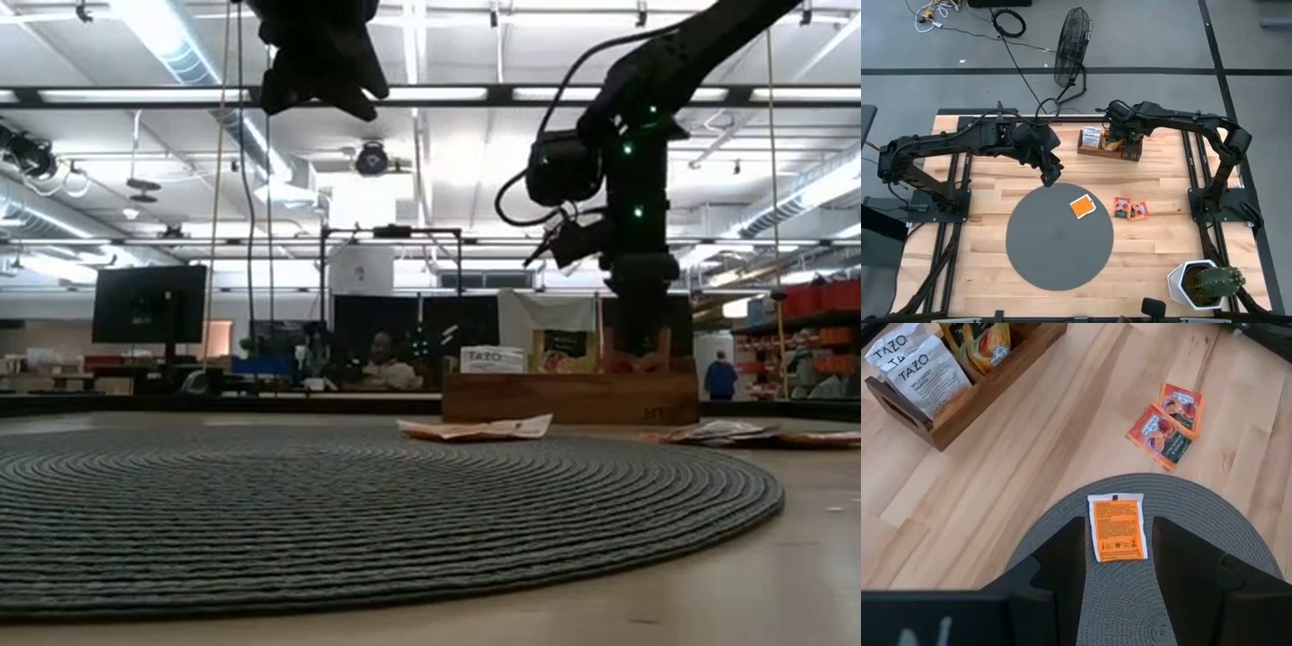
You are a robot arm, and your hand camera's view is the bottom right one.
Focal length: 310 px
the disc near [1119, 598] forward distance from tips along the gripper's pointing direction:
7 inches
